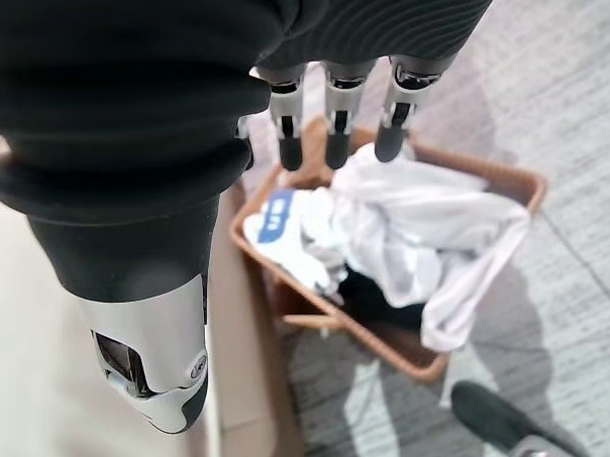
Operator: what is distance of the spot at x=42, y=136 to the camera
[mm] Digits only.
Robot: 41
Operator: Estimate how far from the lens the spot at x=394, y=253 is. [mm] Digits only.
Robot: 413
Operator: What's the z-distance of the spot at x=574, y=428 from the camera? [mm] Digits only.
Robot: 475
